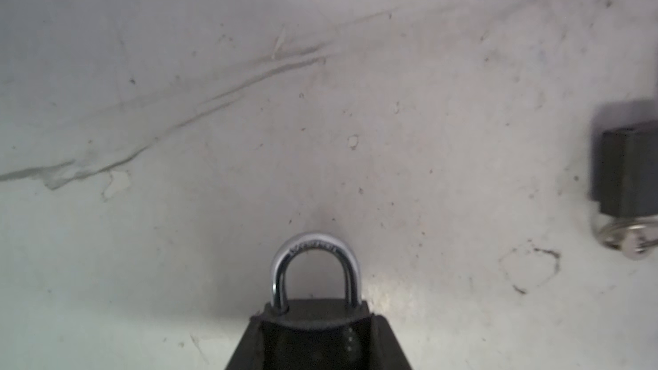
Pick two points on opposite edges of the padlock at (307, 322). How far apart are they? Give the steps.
Physical size ~ 3.0 cm
Edges: (262, 322), (368, 322)
Size in pixels = 368 - 262 = 106 px
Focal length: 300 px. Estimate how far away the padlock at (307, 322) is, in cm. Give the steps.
Depth = focal length * physical size / size in pixels = 300 * 3.0 / 106 = 8.5 cm
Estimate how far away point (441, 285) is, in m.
0.112
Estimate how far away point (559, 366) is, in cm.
12.3
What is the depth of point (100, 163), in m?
0.094
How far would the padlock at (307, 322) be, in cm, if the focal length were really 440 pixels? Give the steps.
Depth = focal length * physical size / size in pixels = 440 * 3.0 / 106 = 12.5 cm
